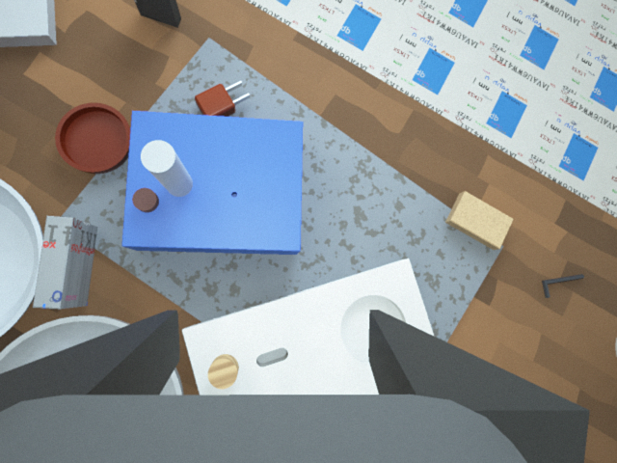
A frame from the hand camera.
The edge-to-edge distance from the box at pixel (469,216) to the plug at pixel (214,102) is 8 in.
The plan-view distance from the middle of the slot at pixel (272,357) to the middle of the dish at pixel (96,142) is 9 in.
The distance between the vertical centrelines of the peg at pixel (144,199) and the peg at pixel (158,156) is 1 in.
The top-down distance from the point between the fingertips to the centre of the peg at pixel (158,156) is 4 in.
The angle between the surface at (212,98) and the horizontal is 0 degrees.
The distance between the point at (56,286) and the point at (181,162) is 5 in.
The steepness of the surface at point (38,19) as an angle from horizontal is 0 degrees.
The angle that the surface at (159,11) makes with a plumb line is 0 degrees.
